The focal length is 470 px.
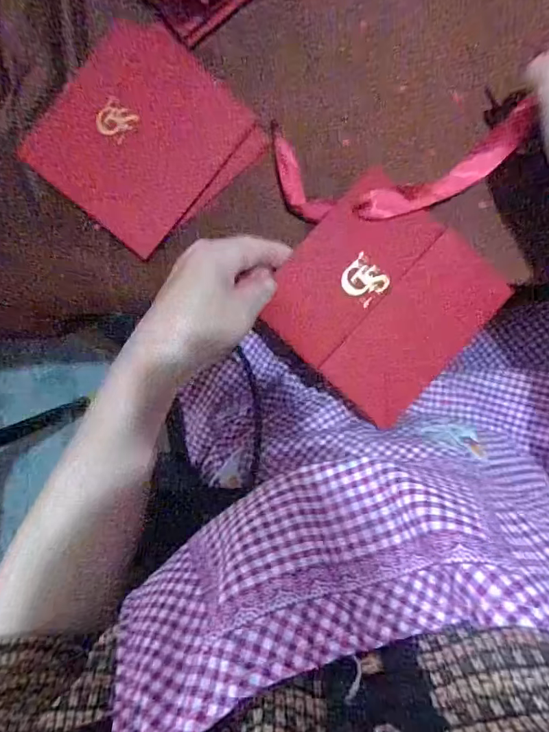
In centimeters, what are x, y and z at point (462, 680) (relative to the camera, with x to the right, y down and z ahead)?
(7.1, 11.8, 17.6)

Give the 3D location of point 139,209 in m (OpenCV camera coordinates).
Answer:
(-0.105, -0.122, 0.366)

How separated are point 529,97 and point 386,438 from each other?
9.79 inches

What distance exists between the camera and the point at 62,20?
1.289 ft

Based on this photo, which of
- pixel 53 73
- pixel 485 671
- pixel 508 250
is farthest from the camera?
pixel 53 73

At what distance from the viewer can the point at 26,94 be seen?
390mm

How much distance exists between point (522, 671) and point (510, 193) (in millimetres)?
300

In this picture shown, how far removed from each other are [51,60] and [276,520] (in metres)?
0.412

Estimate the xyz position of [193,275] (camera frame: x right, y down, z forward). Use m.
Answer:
(-0.048, -0.054, 0.277)

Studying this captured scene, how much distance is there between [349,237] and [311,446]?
6.10 inches

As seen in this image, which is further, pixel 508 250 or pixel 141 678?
pixel 508 250

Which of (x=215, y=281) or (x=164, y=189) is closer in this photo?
(x=215, y=281)

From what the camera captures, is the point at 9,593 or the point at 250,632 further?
the point at 9,593

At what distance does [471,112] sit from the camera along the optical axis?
35.4cm

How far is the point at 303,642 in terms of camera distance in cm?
18.3

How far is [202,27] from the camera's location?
0.370m

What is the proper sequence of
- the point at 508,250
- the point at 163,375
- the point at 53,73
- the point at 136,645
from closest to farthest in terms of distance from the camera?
1. the point at 136,645
2. the point at 163,375
3. the point at 508,250
4. the point at 53,73

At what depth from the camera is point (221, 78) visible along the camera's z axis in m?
0.371

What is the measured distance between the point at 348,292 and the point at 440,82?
17.9cm

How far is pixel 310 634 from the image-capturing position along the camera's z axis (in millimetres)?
186

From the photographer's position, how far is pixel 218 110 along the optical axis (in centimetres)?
36.9

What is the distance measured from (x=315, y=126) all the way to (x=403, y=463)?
264mm

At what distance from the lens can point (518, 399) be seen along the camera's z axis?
0.362 meters
